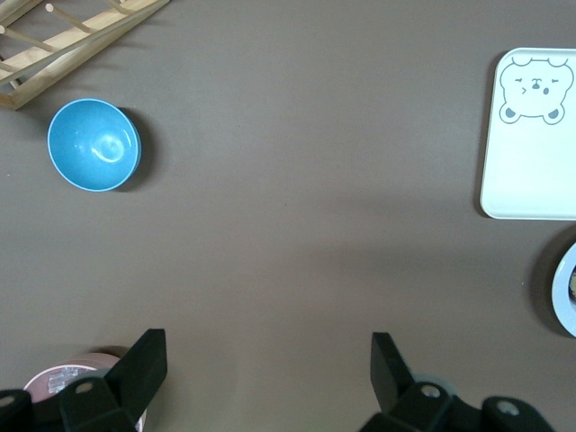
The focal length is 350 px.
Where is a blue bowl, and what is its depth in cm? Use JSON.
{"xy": [94, 148], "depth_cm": 55.0}
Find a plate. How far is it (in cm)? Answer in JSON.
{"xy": [528, 180], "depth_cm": 57.3}
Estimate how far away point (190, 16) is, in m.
0.529
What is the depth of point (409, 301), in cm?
61.0
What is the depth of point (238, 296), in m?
0.607
